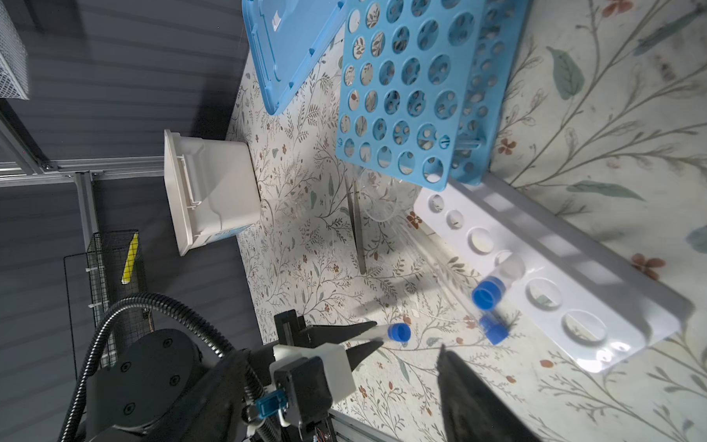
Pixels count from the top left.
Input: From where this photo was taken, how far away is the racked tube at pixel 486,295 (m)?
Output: The depth is 0.144m.
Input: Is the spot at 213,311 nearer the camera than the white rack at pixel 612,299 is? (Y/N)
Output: N
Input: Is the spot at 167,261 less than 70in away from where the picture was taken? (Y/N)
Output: Y
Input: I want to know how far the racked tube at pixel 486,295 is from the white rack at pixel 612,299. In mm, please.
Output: About 62mm.
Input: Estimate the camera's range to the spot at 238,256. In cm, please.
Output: Its depth is about 89.5cm.
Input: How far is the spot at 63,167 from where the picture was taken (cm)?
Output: 68.9cm or so.
